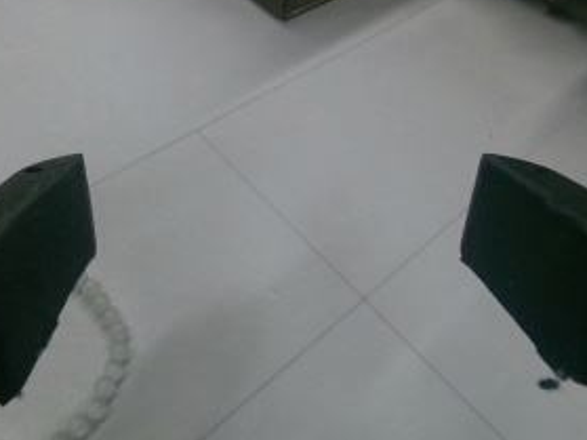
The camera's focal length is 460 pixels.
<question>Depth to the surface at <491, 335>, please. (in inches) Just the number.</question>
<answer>6.0</answer>
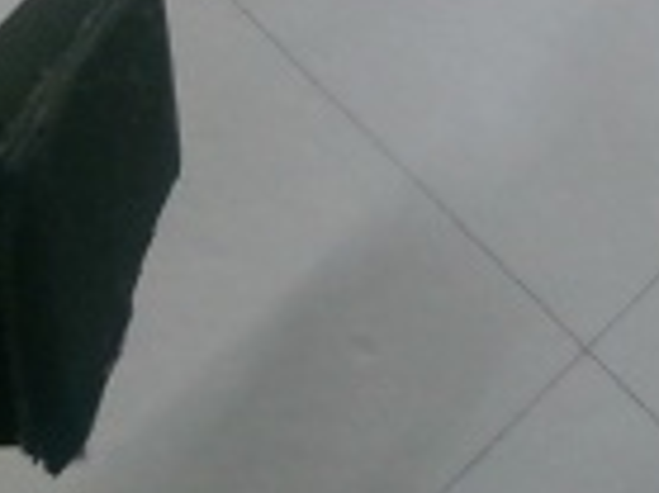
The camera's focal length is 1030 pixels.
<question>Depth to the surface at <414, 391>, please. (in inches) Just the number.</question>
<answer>5.3</answer>
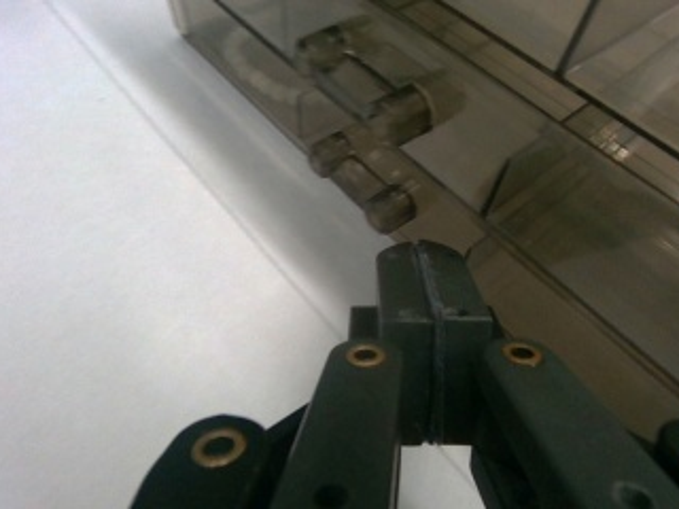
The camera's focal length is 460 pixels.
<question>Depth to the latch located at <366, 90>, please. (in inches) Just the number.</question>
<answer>3.9</answer>
